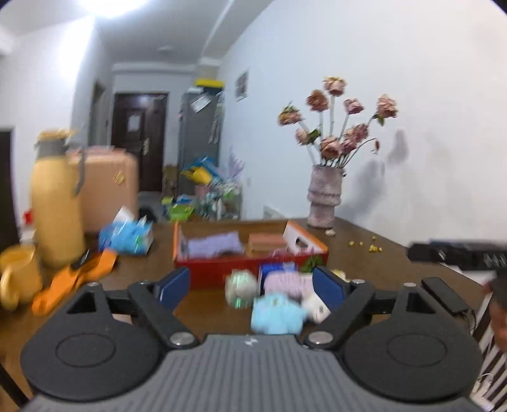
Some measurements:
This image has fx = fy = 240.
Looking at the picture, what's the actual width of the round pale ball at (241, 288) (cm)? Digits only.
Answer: 6.0
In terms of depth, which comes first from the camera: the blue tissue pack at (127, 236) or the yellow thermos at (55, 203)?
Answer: yellow thermos
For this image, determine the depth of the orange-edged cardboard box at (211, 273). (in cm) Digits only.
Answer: 42.8
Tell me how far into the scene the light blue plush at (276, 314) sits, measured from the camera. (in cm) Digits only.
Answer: 33.3
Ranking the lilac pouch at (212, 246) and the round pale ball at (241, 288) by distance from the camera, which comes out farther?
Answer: lilac pouch
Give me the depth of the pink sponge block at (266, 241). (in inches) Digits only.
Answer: 24.4
